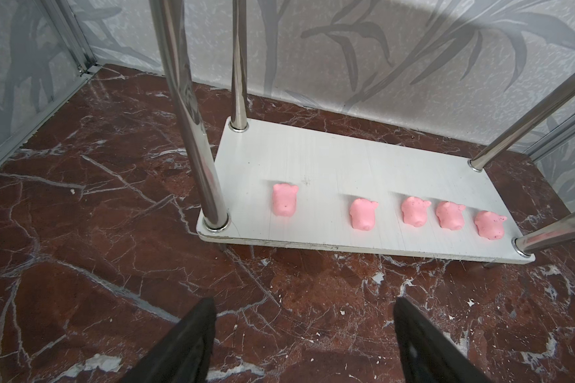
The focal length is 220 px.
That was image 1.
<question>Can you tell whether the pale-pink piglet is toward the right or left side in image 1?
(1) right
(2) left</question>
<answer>(1)</answer>
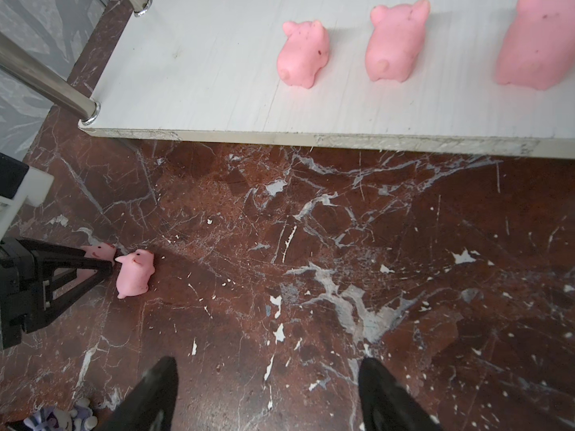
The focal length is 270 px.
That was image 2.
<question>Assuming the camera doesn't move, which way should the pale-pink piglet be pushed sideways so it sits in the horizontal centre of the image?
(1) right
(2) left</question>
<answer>(2)</answer>
